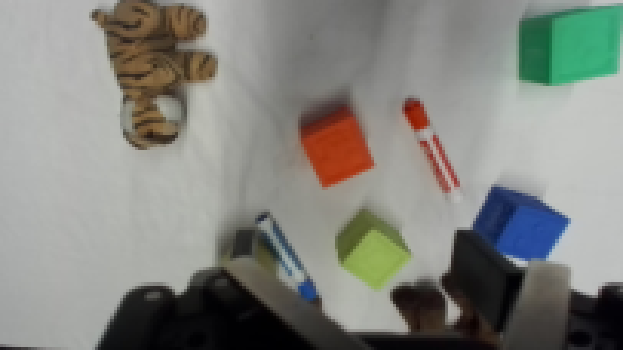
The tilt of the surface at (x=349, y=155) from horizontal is 2°.
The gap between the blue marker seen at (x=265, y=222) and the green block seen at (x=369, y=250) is 52 millimeters.
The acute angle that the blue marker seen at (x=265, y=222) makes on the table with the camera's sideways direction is 63°.
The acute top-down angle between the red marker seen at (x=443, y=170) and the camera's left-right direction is 60°.
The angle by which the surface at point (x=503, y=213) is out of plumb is 2°.
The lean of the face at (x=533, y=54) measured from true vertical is 2°.
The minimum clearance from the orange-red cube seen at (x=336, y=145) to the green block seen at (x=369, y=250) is 58 millimeters.
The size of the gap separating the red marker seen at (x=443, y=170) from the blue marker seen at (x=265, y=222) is 180 millimeters.
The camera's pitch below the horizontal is 71°.
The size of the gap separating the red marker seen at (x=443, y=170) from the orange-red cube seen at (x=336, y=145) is 54 millimeters.
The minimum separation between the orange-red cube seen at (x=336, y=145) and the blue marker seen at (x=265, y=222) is 83 millimeters.
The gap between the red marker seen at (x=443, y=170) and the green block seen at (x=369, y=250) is 66 millimeters.
